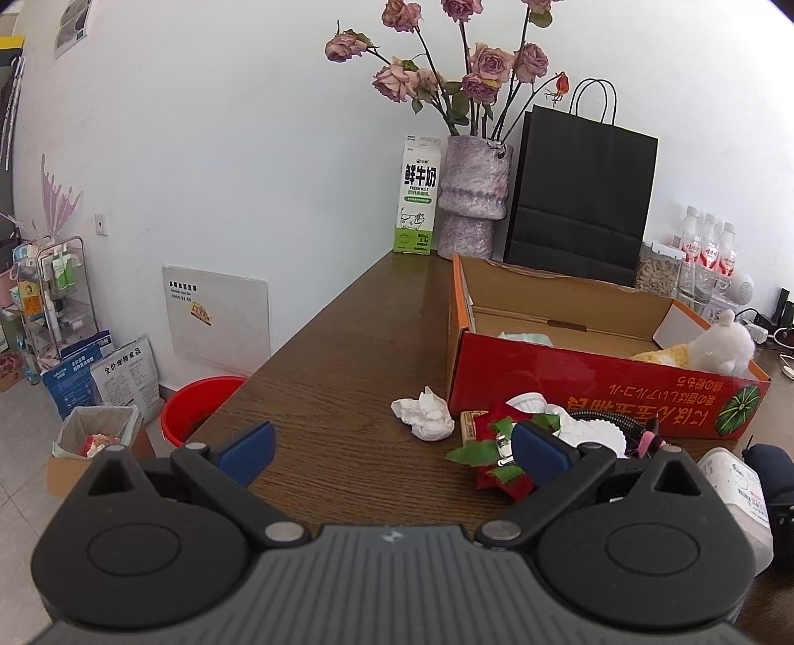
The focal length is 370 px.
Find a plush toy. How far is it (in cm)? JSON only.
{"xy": [704, 352], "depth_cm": 23.2}
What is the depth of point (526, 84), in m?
0.59
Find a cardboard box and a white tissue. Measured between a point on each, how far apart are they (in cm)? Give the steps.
Cardboard box: pixel (596, 325), depth ≈ 44.9 cm
White tissue: pixel (428, 417), depth ≈ 24.4 cm
Gap in the image plane ≈ 25.9 cm
Depth gap = 44.9 - 24.4 = 20.5 cm
Total distance = √(gap in the image plane² + depth gap²) = √(25.9² + 20.5²) = 33.0 cm
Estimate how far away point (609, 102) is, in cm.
55.8
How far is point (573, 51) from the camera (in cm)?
53.7
